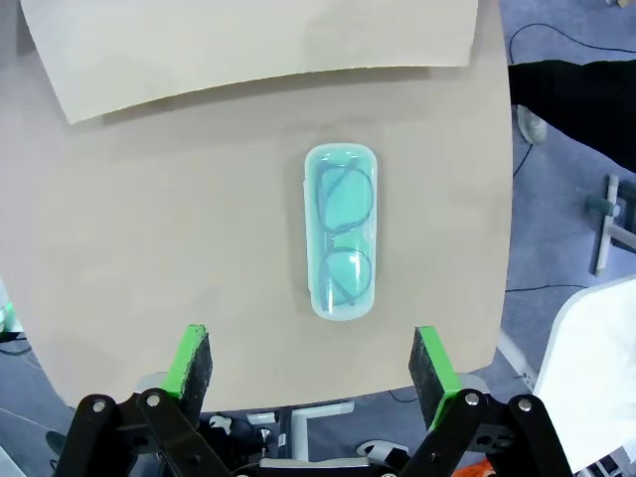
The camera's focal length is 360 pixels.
- Is point 349,295 nearer to the camera than point 376,21, or the other way round? Tell me briefly.
- Looks like point 376,21.
- Is point 589,261 nearer to the camera than point 342,13, or the other way round? Tell me briefly.
- Looks like point 342,13.
- Is point 233,461 nearer to the camera than point 187,74, or the other way round? Tell me briefly.
- Looks like point 187,74.
- Between point 187,74 and point 342,13, what's the distance in meters? No need to be exact. Tell me briefly.
- 0.12 m
- What's the range from the camera to point 75,115 in meters? No need to be exact. Tell me briefly.
- Somewhere near 0.24 m.
- What's the straight distance from point 376,21 over to point 75,115 in meters? No need to be exact. Tell me briefly.
- Close to 0.25 m.
- Point 233,461 and point 589,261: distance in meters? No need to be exact. Tell me briefly.
- Close to 1.94 m.
